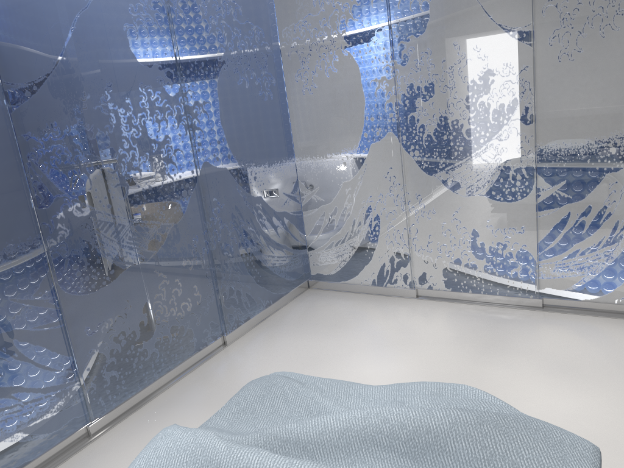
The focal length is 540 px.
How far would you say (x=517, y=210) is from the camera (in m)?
3.43

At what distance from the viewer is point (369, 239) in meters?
4.02

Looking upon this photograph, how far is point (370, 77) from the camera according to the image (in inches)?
144

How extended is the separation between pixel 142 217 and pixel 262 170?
3.67ft

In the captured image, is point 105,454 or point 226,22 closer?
point 105,454

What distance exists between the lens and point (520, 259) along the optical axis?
138 inches

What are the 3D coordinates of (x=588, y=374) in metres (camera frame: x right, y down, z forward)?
(1.41, 0.72, 2.75)

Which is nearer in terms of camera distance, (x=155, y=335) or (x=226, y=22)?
(x=155, y=335)

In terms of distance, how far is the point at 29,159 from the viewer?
96.2 inches

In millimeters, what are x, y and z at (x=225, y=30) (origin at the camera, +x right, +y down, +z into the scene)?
(-562, -1315, 3496)

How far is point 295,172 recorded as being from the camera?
13.9ft

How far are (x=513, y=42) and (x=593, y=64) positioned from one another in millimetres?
453

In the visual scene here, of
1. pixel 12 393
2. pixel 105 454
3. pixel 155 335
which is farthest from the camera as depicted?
pixel 155 335

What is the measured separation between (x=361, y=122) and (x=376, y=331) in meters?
1.44

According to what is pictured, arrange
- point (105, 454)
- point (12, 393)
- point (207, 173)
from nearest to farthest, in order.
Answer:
point (12, 393) < point (105, 454) < point (207, 173)

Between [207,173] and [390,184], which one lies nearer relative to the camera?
[207,173]

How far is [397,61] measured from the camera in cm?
356

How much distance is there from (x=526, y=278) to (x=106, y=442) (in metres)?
2.67

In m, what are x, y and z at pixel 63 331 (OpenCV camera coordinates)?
(-1.21, 0.48, 2.64)

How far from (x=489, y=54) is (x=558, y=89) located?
1.49ft

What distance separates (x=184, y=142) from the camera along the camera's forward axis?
3.25 m

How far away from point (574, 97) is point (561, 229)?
80cm

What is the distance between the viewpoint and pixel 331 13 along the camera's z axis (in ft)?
12.0
